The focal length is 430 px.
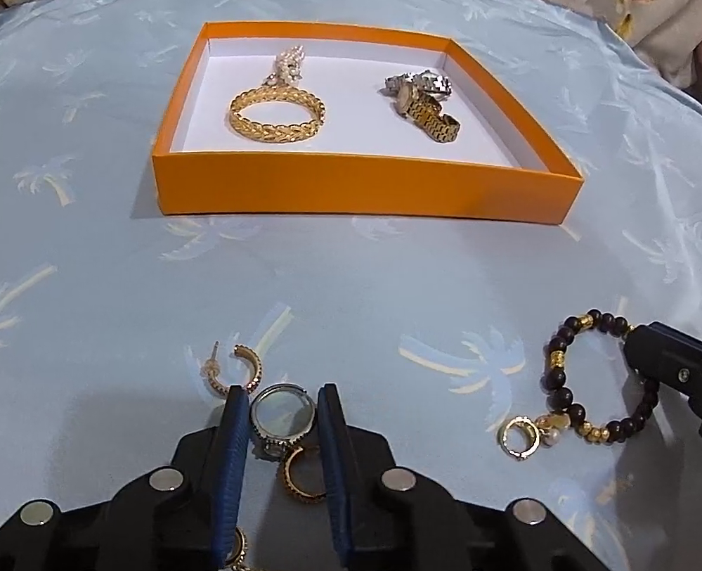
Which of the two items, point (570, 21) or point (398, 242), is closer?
point (398, 242)

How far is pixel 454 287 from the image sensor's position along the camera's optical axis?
0.176m

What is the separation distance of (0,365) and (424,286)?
167 mm

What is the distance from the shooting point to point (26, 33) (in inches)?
11.24

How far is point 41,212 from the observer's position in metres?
0.167

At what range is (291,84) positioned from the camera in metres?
0.272

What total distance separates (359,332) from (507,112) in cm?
19.9

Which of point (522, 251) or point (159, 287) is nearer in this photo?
point (159, 287)

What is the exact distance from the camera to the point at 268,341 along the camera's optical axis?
0.145m

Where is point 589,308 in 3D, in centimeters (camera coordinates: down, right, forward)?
(1.1, 11.4, 18.3)

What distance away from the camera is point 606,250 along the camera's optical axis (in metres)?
0.215

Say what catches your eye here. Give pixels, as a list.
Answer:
- silver ring (282, 411)

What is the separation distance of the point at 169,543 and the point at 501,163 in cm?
25.8

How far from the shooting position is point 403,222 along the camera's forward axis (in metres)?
0.198

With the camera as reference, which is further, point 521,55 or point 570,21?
point 570,21

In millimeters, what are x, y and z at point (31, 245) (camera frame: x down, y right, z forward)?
(-18, -140, 153)

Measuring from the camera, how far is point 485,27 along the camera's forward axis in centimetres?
40.1

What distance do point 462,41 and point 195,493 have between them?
45.1 centimetres
